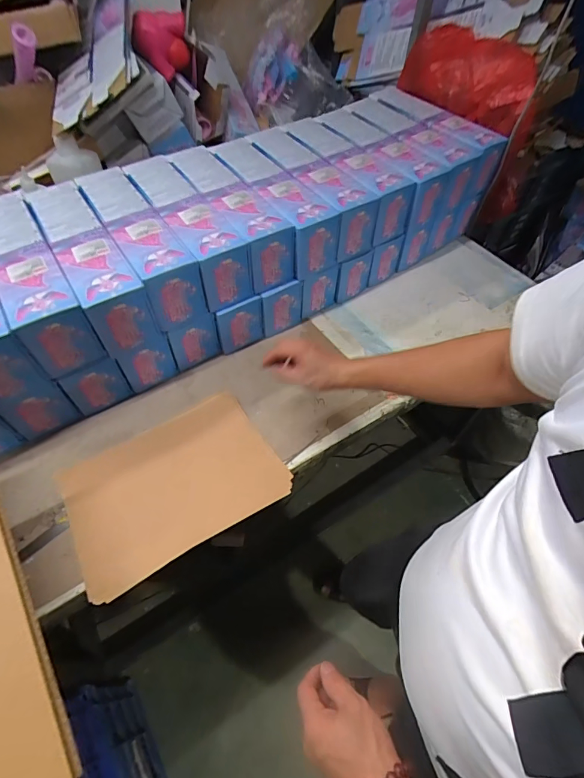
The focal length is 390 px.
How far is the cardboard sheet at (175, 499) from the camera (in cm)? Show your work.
Edges: (84, 587), (285, 465)
True size ~ 35.8 cm
Size in pixels = sqrt((285 - 84)**2 + (587 - 465)**2) = 235 px
Depth = focal length * true size / size in pixels = 390 * 35.8 / 235 = 59.4 cm
